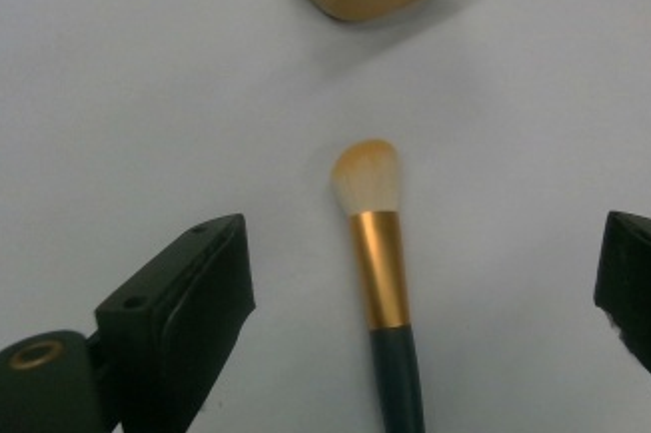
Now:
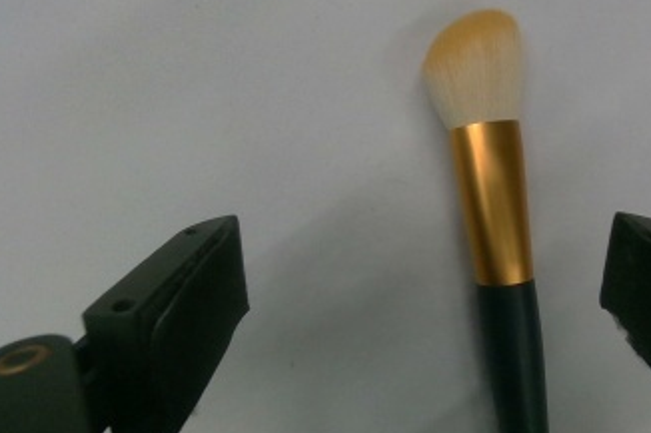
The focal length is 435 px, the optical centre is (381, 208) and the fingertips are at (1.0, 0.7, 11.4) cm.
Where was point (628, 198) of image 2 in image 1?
[479, 266]
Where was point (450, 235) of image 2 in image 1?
[350, 295]
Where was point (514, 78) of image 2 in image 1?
[393, 184]
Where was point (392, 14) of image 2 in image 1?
[310, 139]
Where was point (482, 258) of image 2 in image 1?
[373, 308]
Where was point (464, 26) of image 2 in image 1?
[358, 148]
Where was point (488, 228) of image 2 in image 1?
[377, 285]
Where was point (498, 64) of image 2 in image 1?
[380, 173]
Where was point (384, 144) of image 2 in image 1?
[302, 228]
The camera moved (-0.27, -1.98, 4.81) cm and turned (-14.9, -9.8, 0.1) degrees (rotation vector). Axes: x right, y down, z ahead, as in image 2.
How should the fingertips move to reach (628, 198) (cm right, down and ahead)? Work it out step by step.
In image 1: (479, 266)
Lens distortion: small
Corrected for the turn = (479, 266) rotated by (14.9, 9.8, -0.1) degrees = (561, 152)
Parallax in x = 561 − 628 = -67 px
Pixels from centre = 561 − 381 = 180 px
Depth = (focal length × move right − pixels from centre × move ahead) / parallax = (435 × (-0.27) − 180 × 4.81) / (-67) = (-117.45 − 865.8) / (-67) = -983.25 / (-67) = 14.7 cm
Right of the camera = (x − centre x) × depth / focal length = (628 − 381) × 14.7 / 435 = 8.3 cm
Down from the camera = (y − centre y) × depth / focal length = (198 − 208) × 14.7 / 435 = -0.3 cm
From the fingertips = (right, down, depth) − fingertips = (8.3, -0.3, 14.7) − (1.0, 0.7, 11.4) = (7.3, -1.0, 3.3) cm
If I closed now, would that point be between the fingertips? no
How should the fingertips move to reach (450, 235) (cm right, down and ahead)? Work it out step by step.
In image 1: (350, 295)
Lens distortion: small
Corrected for the turn = (350, 295) rotated by (14.9, 9.8, -0.1) degrees = (425, 180)
Parallax in y = 180 − 235 = -55 px
Pixels from centre = 180 − 208 = -28 px
Depth = (focal length × move down − pixels from centre × move ahead) / parallax = (435 × (-1.98) − (-28) × 4.81) / (-55) = (-861.3 − (-134.68)) / (-55) = -726.62 / (-55) = 13.2 cm
Right of the camera = (x − centre x) × depth / focal length = (450 − 381) × 13.2 / 435 = 2.1 cm
Down from the camera = (y − centre y) × depth / focal length = (235 − 208) × 13.2 / 435 = 0.8 cm
From the fingertips = (right, down, depth) − fingertips = (2.1, 0.8, 13.2) − (1.0, 0.7, 11.4) = (1.1, 0.1, 1.8) cm
If I closed now, would that point be between the fingertips? no
